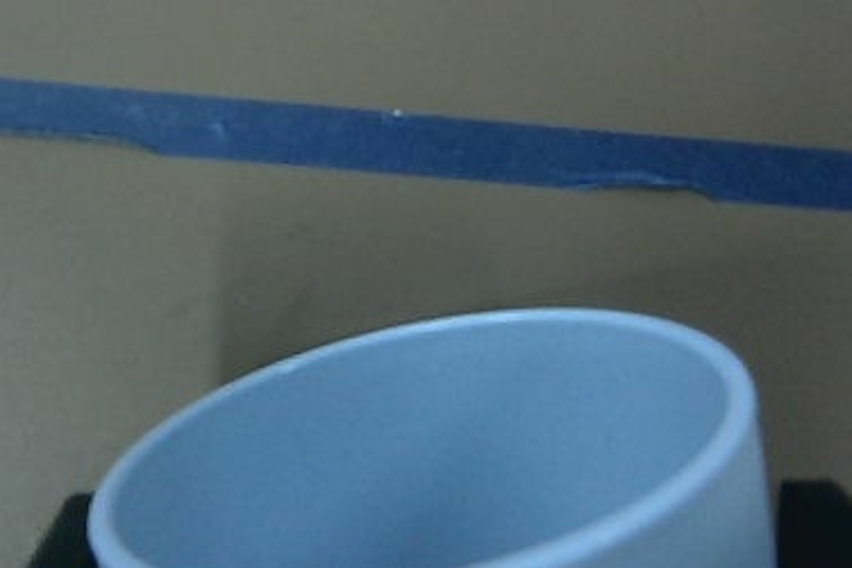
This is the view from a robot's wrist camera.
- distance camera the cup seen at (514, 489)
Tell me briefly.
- Somewhere near 151 mm.
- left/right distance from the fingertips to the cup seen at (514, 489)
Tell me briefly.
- About 9 mm to the right, I think.
